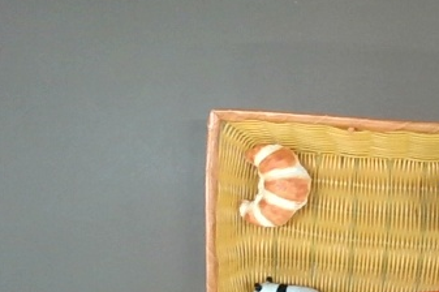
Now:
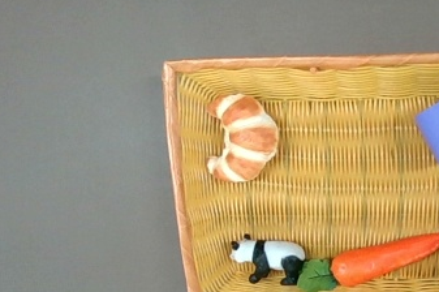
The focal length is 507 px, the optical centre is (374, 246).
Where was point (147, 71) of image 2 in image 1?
[191, 114]
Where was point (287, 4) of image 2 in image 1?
[329, 66]
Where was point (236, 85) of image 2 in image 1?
[275, 136]
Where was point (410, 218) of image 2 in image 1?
[429, 275]
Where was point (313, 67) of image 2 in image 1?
[351, 127]
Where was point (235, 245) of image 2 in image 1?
[257, 287]
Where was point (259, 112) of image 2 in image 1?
[295, 163]
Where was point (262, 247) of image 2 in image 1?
[284, 291]
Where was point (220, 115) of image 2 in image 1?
[257, 163]
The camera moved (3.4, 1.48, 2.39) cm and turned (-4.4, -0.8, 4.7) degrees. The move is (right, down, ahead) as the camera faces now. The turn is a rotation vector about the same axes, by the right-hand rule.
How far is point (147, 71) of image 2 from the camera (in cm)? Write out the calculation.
In image 1: (191, 114)
Lens distortion: small
With the camera's turn undone = (191, 114) rotated by (4.4, 0.8, -4.7) degrees = (183, 88)
Shift in x = 183 − 147 = 36 px
Pixels from centre = 183 − 374 = -191 px
Depth = (focal length × move right − pixels from centre × move ahead) ÷ shift = (507 × 3.4 − (-191) × 2.39) ÷ 36 = (1723.8 − (-456.49)) ÷ 36 = 2180.29 ÷ 36 = 60.6 cm
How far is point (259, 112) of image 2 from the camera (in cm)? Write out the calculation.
In image 1: (295, 163)
Lens distortion: small
With the camera's turn undone = (295, 163) rotated by (4.4, 0.8, -4.7) degrees = (293, 129)
Shift in x = 293 − 259 = 34 px
Pixels from centre = 293 − 374 = -81 px
Depth = (focal length × move right − pixels from centre × move ahead) ÷ shift = (507 × 3.4 − (-81) × 2.39) ÷ 34 = (1723.8 − (-193.59)) ÷ 34 = 1917.39 ÷ 34 = 56.4 cm
